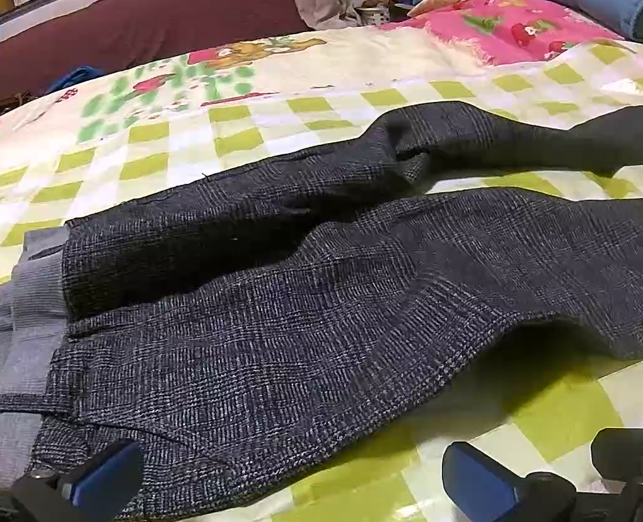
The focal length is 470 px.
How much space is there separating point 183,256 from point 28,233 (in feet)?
0.626

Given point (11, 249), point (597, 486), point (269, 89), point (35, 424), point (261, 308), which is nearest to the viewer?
point (597, 486)

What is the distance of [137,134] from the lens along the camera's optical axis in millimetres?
595

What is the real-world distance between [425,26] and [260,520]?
1.075 m

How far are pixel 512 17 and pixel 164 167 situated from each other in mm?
780

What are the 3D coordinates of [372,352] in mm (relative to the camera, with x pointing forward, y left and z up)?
(213, -24, -42)

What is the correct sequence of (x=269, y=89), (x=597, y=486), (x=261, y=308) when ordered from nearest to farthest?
(x=597, y=486), (x=261, y=308), (x=269, y=89)

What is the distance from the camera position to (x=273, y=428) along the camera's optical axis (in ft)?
0.621

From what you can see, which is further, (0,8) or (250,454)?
(0,8)

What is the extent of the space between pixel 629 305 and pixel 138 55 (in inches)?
85.81

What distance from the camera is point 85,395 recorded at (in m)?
0.218

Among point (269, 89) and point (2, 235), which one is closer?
point (2, 235)

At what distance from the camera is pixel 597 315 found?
196 mm

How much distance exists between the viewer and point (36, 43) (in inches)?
70.06

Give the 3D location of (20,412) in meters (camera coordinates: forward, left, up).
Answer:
(0.201, 0.158, -0.074)

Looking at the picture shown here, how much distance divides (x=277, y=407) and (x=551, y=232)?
0.233 metres

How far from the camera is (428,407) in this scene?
0.195 metres

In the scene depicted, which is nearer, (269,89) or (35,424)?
(35,424)

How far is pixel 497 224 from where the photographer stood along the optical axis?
329 mm

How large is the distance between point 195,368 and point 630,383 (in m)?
0.223

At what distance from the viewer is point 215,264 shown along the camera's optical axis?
29.5cm

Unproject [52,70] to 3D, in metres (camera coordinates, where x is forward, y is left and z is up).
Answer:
(1.822, 1.231, 0.951)

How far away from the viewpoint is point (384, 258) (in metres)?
0.303
